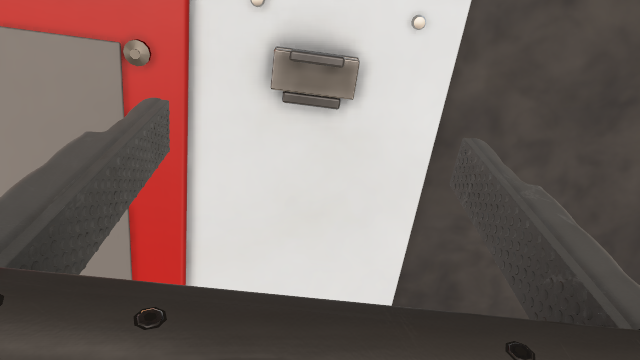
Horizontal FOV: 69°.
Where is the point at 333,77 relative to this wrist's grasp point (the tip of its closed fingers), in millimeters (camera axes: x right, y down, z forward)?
(10, -48, 84)

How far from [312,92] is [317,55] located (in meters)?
0.025

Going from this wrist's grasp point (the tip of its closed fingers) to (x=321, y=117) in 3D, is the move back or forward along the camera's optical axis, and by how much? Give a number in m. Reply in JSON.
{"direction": "forward", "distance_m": 0.107}

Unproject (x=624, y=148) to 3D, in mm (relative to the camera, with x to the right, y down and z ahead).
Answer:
(221, -23, 335)

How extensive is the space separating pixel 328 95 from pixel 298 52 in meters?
0.034

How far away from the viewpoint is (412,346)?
0.072m

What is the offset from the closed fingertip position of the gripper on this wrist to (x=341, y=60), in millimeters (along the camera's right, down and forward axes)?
(15, -57, 74)

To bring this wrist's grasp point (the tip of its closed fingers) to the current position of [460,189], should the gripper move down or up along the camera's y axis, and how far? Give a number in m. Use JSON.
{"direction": "down", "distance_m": 0.020}

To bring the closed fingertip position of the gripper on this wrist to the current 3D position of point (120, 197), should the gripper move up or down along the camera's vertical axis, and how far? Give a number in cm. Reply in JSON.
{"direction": "down", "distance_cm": 2.2}

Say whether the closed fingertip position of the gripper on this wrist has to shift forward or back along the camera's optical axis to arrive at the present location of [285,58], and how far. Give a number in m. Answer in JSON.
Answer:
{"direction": "forward", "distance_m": 0.078}

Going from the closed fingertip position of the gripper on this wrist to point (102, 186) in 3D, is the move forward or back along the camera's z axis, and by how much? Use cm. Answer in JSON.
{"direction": "back", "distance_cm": 7.2}

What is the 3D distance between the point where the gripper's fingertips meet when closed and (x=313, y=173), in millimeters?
126

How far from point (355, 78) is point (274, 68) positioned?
51mm

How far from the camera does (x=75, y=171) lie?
129 mm

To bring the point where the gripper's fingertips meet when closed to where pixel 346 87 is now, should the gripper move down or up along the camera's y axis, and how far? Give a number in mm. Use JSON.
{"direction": "up", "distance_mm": 43}

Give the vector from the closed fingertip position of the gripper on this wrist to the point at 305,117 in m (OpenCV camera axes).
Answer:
(-0.008, -0.026, 0.107)

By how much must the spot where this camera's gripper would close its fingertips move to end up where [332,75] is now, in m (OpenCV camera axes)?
(0.010, -0.050, 0.083)

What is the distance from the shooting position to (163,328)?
69 millimetres

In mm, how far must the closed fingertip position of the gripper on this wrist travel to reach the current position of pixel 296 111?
110

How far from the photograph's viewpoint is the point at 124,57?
0.287 m
